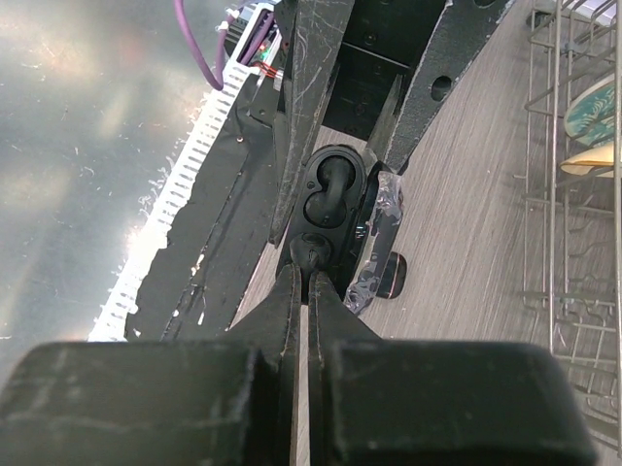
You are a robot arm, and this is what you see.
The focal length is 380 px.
The camera sees point [64, 28] at a depth of 426 mm.
Of point [60, 216] and point [303, 144], the shallower in depth is point [303, 144].
The distance between the lens and point [315, 185] is 147 mm.
From the viewpoint of this photo, point [409, 176] is 457 mm away.
The scene depth at point [269, 151] is 436 mm.
The camera's distance to point [454, 275] comes out to 448 mm.
The straight-line distance between point [303, 144] and point [60, 216] is 365 mm.
